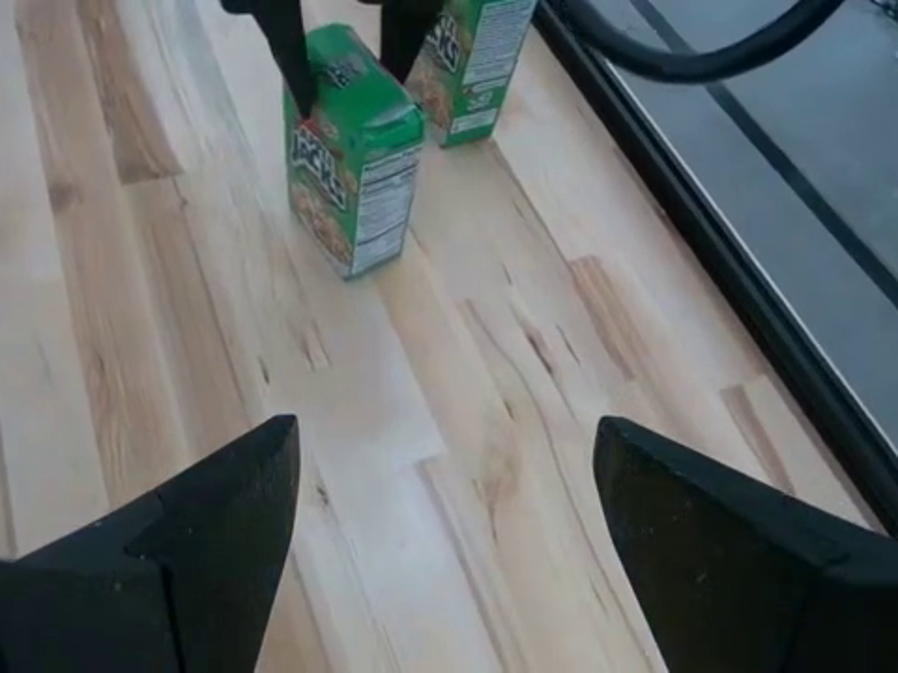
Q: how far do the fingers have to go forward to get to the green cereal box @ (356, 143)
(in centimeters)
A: 21 cm along the approach axis.
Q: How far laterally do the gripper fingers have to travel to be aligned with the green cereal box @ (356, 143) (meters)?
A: For the green cereal box @ (356, 143): 0.03 m to the left.
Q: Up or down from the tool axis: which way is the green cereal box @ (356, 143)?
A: For pointing at the green cereal box @ (356, 143), the required vertical shift in the gripper frame is up.
